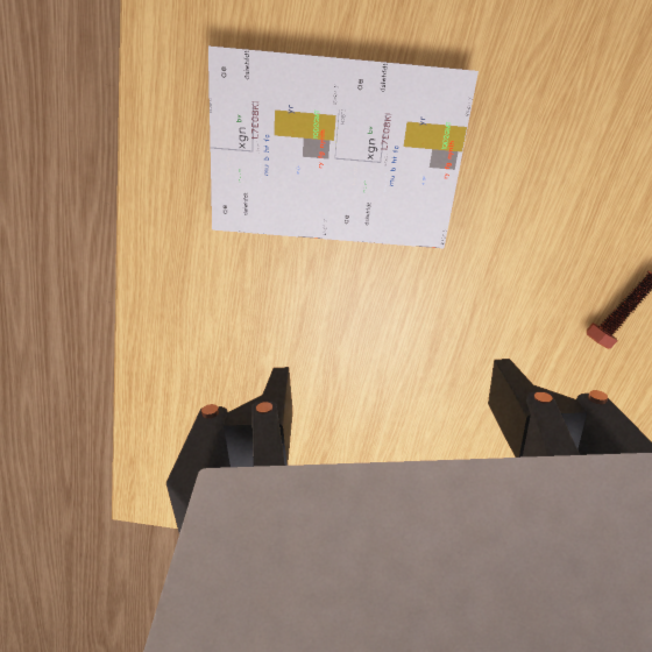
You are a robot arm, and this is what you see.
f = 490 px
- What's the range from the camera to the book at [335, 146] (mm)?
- 378 mm
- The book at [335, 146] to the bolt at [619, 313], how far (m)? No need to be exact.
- 0.30 m
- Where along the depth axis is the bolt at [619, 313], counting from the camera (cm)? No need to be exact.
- 45 cm
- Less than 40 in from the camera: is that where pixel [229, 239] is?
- yep
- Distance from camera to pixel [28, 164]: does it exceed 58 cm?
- yep
